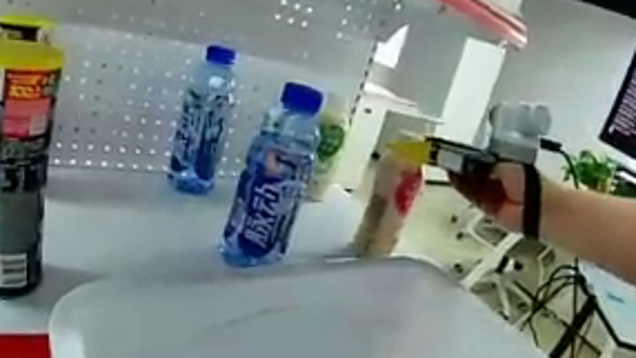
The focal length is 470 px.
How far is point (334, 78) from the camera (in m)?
0.80
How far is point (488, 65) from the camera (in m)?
4.20
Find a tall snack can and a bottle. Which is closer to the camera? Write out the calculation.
Tall snack can: pixel (14, 72), depth ≈ 27.9 cm
Bottle: pixel (272, 187), depth ≈ 46.3 cm
Depths: 27.9 < 46.3
Closer: tall snack can
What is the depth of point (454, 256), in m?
3.04
